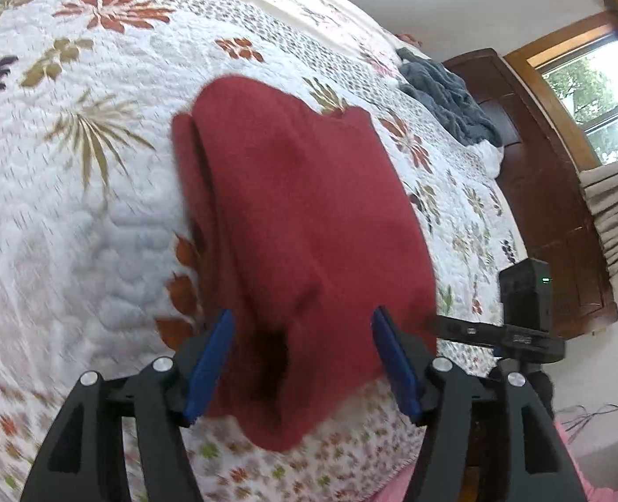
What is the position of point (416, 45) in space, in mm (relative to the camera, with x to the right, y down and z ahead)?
(850, -1590, 1534)

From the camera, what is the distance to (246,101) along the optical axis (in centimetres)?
16.8

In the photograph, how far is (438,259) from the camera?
0.427 meters

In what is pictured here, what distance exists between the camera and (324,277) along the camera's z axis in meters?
0.177

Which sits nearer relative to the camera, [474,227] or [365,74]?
[365,74]

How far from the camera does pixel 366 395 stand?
0.237 m

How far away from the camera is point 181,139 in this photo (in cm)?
17.9

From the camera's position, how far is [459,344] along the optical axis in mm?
423

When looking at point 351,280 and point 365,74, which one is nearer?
point 351,280

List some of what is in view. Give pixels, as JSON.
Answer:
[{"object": "quilt", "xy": [60, 229]}]

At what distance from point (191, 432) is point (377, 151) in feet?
1.099

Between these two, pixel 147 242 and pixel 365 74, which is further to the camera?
pixel 365 74

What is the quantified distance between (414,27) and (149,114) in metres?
2.199

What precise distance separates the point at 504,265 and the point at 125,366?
957 millimetres

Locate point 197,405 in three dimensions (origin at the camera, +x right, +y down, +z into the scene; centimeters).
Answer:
(-3.4, 4.7, 6.8)

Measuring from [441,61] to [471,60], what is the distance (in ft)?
1.202

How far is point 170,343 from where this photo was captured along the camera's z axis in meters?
0.145

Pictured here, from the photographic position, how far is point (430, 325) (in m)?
0.242
